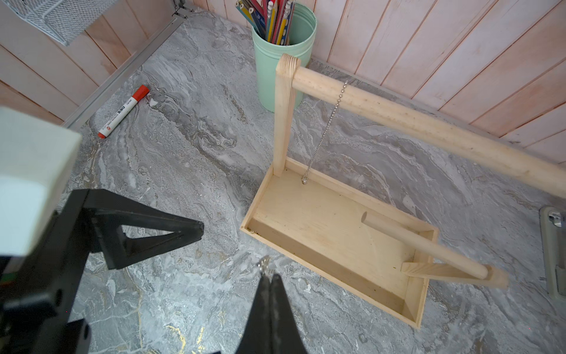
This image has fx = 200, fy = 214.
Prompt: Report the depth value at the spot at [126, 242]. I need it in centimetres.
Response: 15.7

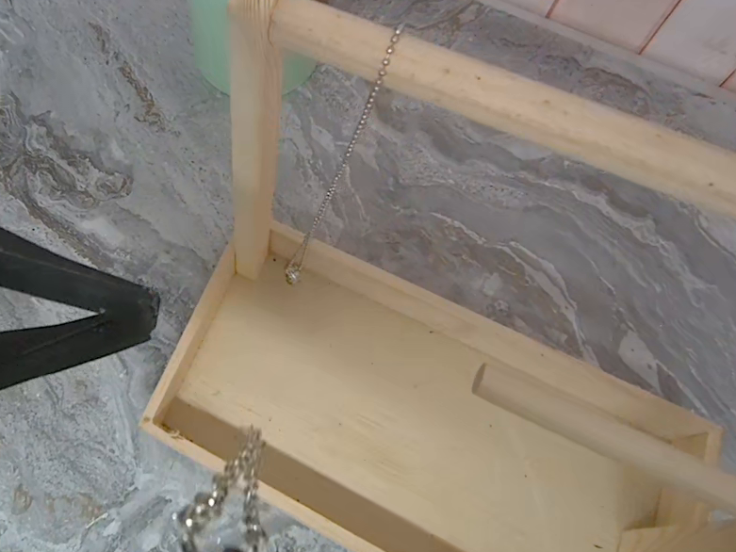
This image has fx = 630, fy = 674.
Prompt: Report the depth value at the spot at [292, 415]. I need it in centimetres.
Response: 41.8

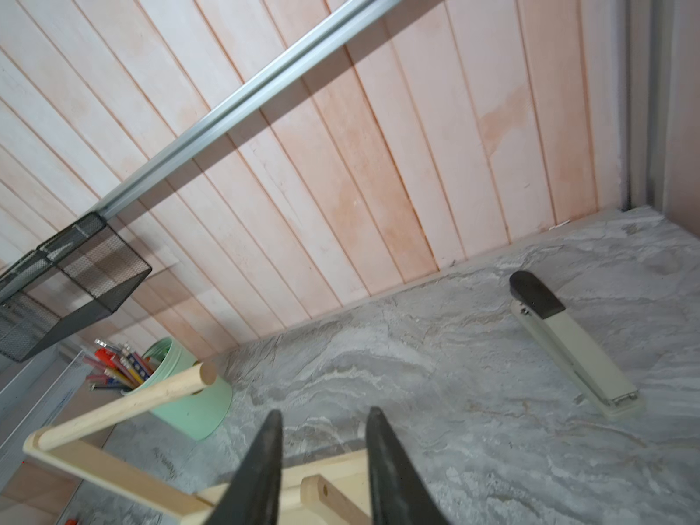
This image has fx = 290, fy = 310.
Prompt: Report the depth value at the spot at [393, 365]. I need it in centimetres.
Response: 44.1

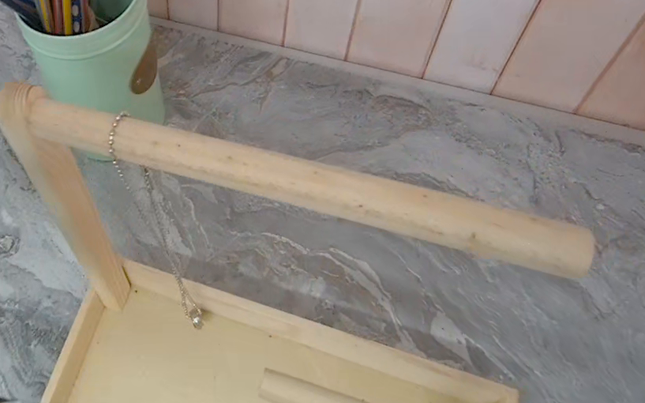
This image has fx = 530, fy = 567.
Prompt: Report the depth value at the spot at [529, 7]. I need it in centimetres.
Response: 52.0

